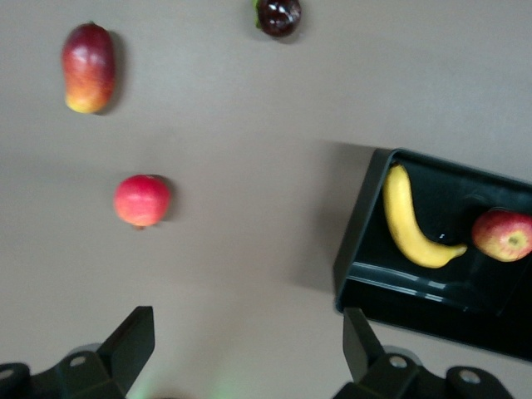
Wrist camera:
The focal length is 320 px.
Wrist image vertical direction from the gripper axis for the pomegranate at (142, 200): Up.
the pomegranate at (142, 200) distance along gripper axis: 12.0 in.
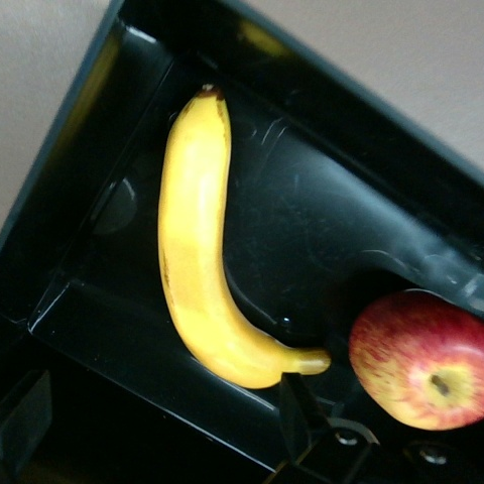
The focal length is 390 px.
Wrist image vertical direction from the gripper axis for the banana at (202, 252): Up.
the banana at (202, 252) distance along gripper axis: 2.1 in.
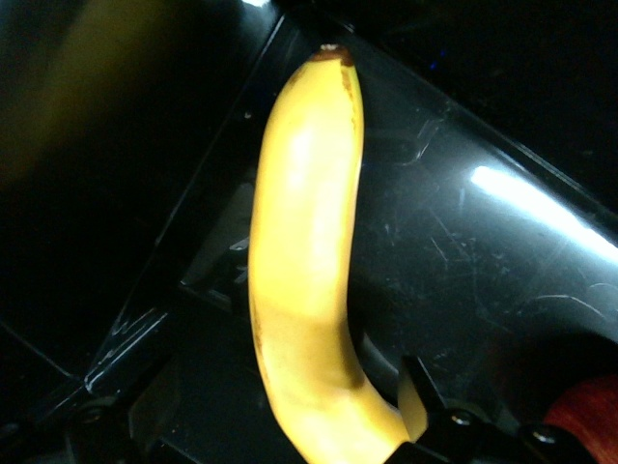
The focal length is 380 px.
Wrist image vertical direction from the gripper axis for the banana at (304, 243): Up.
